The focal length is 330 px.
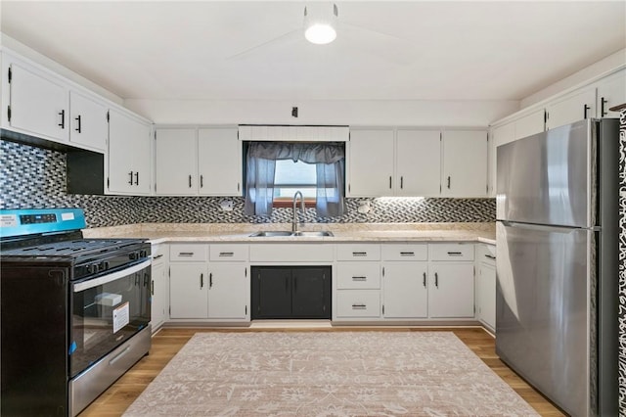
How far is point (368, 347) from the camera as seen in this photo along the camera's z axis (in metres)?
2.88

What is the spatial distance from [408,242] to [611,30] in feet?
7.18

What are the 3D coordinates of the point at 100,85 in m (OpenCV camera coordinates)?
(-2.11, -1.22, 3.30)

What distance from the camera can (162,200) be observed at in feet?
13.0

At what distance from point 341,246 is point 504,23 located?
7.28ft

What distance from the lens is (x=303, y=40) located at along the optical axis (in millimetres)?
2365

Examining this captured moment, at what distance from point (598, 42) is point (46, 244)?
4.23 meters

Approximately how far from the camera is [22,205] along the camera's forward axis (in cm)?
242

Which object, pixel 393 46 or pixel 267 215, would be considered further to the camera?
pixel 267 215

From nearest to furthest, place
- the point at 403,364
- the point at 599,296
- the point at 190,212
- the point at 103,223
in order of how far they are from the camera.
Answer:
the point at 599,296 → the point at 403,364 → the point at 103,223 → the point at 190,212

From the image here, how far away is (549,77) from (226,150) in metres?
3.25

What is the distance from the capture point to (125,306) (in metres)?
2.39

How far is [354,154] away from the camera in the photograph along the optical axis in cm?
370

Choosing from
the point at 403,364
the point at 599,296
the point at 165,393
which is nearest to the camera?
the point at 599,296

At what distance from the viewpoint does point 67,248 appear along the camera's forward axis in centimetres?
218

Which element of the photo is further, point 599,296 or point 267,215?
point 267,215

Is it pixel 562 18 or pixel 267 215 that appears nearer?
pixel 562 18

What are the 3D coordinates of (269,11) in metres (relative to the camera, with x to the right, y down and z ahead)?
(-0.26, -1.19, 2.00)

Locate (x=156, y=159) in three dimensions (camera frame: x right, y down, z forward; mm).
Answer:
(-1728, -547, 3676)

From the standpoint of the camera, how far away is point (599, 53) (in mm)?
2557

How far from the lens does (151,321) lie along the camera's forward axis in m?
2.94

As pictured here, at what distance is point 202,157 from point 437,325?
3.09 m

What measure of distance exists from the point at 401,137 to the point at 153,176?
2777 mm
